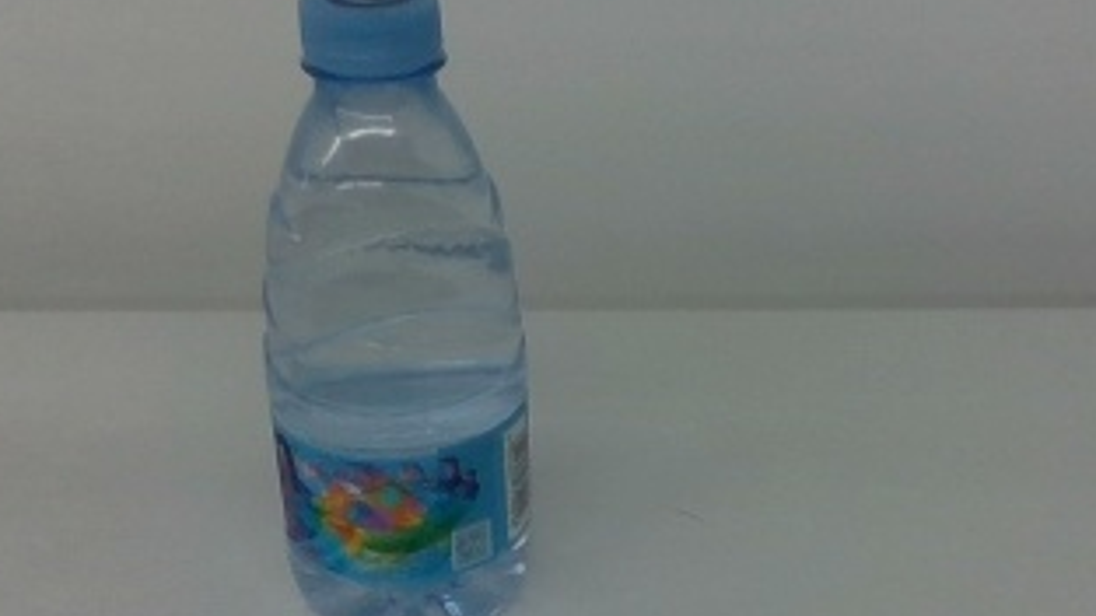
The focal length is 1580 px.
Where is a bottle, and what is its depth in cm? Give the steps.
Location: (390, 288)
Endpoints: (268, 315), (516, 303)
Apparent size = √((516 − 268)² + (315 − 303)²) = 248 px
True size ≈ 5.9 cm
Distance from the camera = focal length × true size ÷ apparent size = 1580 × 5.9 ÷ 248 = 37.6 cm
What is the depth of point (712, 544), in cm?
46.8
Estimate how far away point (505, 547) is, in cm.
40.4
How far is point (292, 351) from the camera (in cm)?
37.2
